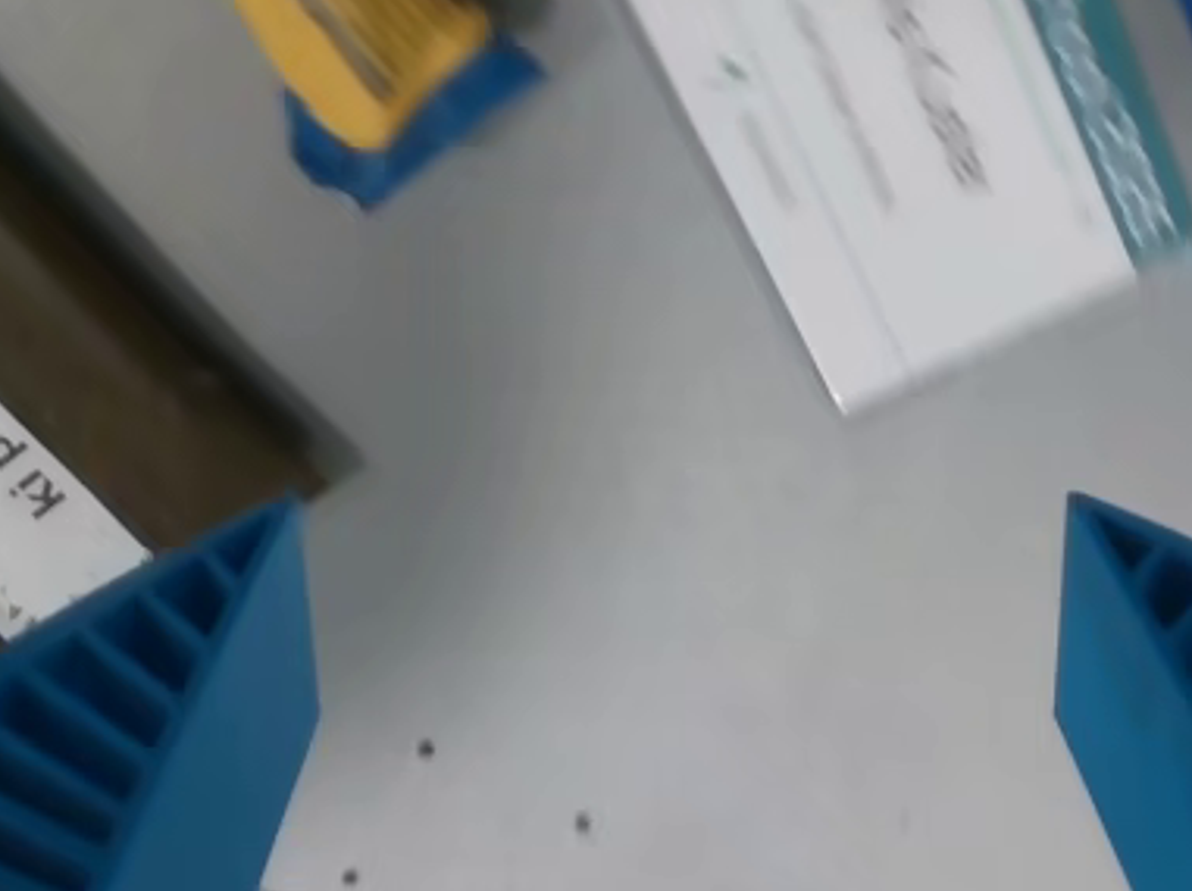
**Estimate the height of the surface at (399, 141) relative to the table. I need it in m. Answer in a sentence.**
Measured up from the table, the surface at (399, 141) is at 0.028 m.

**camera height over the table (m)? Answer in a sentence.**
The lens's height over the table is 0.326 m.

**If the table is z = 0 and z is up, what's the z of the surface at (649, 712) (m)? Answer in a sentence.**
The surface at (649, 712) is 0.000 m above the table.

